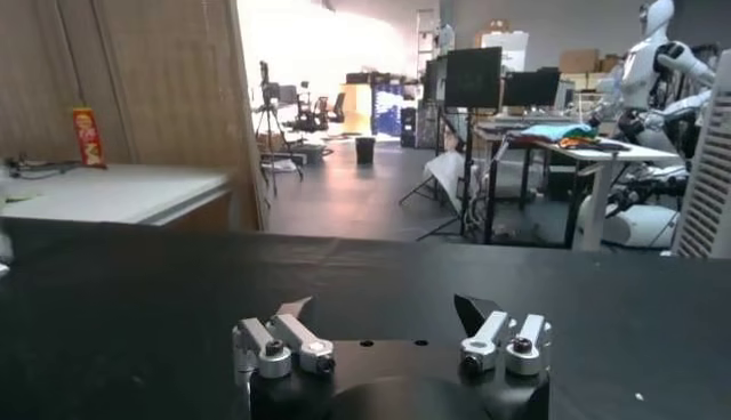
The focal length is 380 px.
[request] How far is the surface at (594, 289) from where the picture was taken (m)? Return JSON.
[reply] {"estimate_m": 0.50}
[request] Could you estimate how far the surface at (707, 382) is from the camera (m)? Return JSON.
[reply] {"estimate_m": 0.34}
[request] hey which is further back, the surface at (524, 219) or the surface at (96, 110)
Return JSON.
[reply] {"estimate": "surface at (524, 219)"}
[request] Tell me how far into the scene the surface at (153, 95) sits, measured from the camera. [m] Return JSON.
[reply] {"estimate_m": 1.44}
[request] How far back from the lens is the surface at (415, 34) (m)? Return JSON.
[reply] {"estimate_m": 6.43}
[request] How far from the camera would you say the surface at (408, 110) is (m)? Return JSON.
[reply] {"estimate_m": 6.47}
